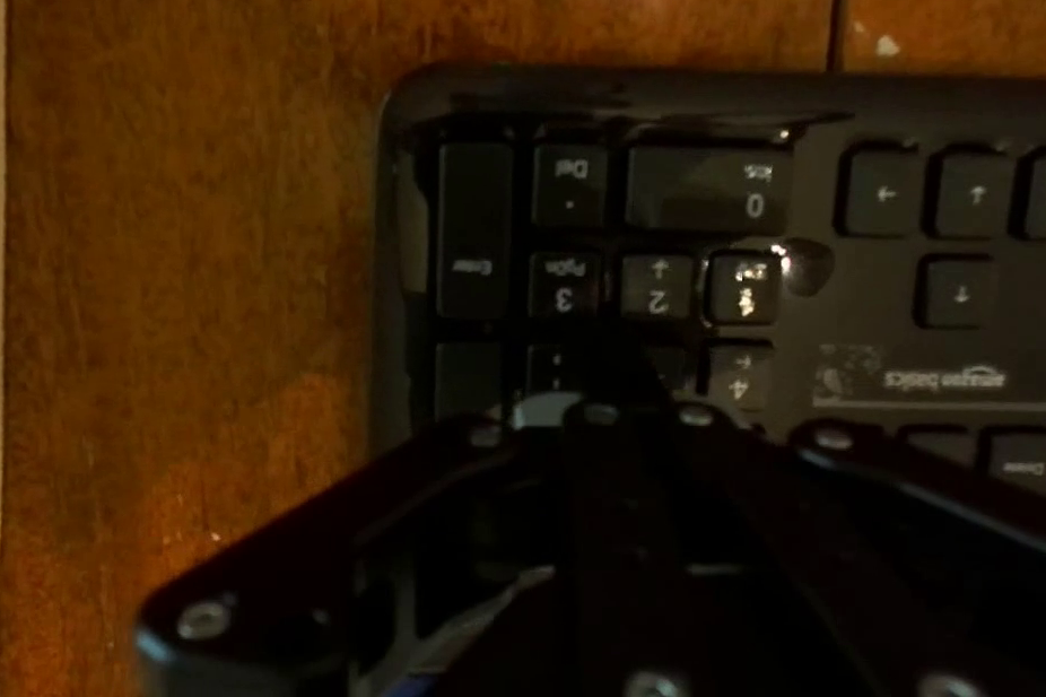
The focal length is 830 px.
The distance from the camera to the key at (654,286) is 6.7 in.
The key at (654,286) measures 0.6 in across.
